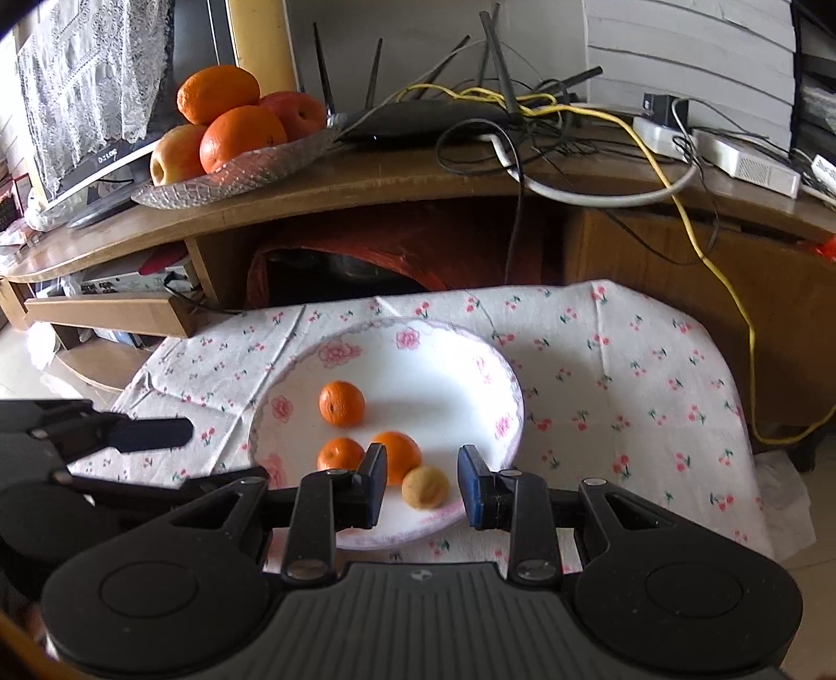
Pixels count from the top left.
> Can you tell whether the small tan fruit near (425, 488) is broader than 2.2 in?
no
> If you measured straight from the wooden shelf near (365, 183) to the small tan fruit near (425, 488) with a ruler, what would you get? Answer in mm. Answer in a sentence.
The small tan fruit near (425, 488) lies at a distance from the wooden shelf near (365, 183) of about 238 mm.
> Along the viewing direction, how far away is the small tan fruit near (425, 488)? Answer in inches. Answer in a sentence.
The camera is separated from the small tan fruit near (425, 488) by 8.2 in.
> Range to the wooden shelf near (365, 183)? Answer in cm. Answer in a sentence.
Along the camera's viewing axis, the wooden shelf near (365, 183) is 29.3 cm out.
